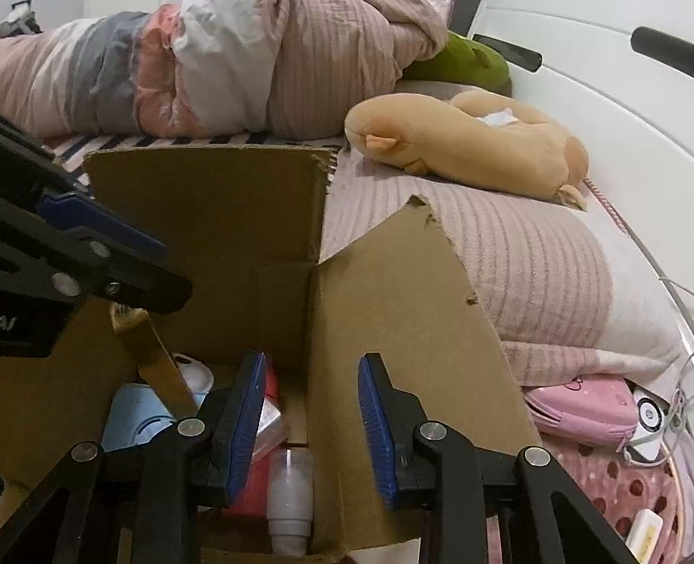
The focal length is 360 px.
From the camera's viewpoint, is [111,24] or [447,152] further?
[111,24]

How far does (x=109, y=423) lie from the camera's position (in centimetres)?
17.2

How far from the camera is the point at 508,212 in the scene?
311 millimetres

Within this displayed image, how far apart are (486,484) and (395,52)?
1.985 ft

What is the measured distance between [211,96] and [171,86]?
90 mm

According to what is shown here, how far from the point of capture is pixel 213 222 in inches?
6.86

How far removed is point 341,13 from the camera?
1.408ft

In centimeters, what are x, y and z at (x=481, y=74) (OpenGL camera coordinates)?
(30.5, 44.2, -64.2)

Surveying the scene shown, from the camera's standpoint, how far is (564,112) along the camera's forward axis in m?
0.552

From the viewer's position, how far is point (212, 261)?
191 millimetres

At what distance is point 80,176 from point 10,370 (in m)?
0.469

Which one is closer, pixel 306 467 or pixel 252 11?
pixel 306 467

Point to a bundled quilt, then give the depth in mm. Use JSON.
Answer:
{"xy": [249, 49], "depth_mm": 421}

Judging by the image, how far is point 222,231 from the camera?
0.588 ft

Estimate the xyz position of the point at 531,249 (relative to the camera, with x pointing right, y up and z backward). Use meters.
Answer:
(0.156, 0.026, -0.271)

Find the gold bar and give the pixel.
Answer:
[156, 357]

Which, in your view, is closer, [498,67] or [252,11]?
[252,11]

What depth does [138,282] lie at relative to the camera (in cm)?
9.6

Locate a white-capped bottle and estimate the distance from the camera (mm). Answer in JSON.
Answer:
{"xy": [288, 502], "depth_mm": 155}

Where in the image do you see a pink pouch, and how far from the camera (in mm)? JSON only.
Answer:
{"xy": [580, 407], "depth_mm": 230}

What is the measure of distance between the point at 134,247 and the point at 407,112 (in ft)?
1.124
